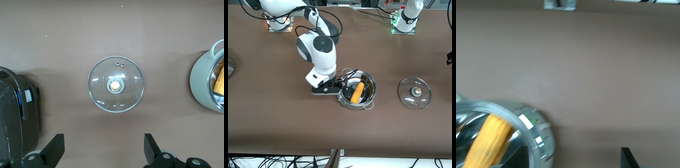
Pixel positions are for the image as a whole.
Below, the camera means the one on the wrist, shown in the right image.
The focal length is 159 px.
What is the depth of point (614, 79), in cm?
41.9
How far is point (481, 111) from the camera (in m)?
0.270
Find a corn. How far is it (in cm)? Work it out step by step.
Location: (485, 143)
Opposite edges: (473, 142), (500, 157)
Size in the image = √((500 − 473)² + (157 − 142)²) = 31 px
Actual size ≈ 6.2 cm
Distance = focal length × actual size / size in the image = 159 × 6.2 / 31 = 31.8 cm
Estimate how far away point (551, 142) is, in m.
0.333
